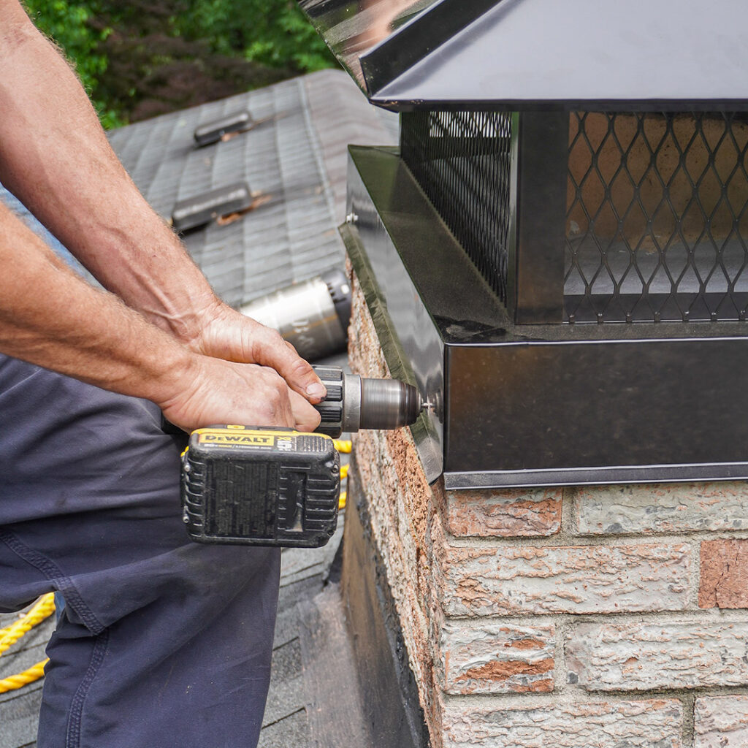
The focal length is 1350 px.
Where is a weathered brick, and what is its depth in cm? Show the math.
Pixel: (562, 579)
Opposite edges: (443, 581), (686, 577)
Size in the image = √((686 − 443)² + (581 − 577)²) = 243 px
Real size ≈ 18.3 cm
Depth = focal length × real size ÷ size in the image = 1350 × 18.3 ÷ 243 = 101.7 cm
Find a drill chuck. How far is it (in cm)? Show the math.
Pixel: (364, 402)
Opposite edges: (315, 405), (423, 406)
Size in the image = √((423 − 315)² + (406 − 405)²) = 108 px
Real size ≈ 8.7 cm
Depth = focal length × real size ÷ size in the image = 1350 × 8.7 ÷ 108 = 108.7 cm
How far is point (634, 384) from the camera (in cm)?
95.5
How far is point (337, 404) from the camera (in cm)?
111.1
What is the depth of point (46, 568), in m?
1.135
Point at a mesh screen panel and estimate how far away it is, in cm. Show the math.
Pixel: (466, 180)
Opposite edges: (440, 112), (505, 303)
Size in the image = √((505 − 440)² + (303 − 112)²) = 202 px
Real size ≈ 16.7 cm
Depth = focal length × real size ÷ size in the image = 1350 × 16.7 ÷ 202 = 111.6 cm
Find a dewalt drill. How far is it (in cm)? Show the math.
Pixel: (285, 467)
Opposite edges: (188, 528), (413, 386)
Size in the image = √((413 − 188)² + (528 − 386)²) = 266 px
Real size ≈ 19.9 cm
Depth = focal length × real size ÷ size in the image = 1350 × 19.9 ÷ 266 = 101.0 cm
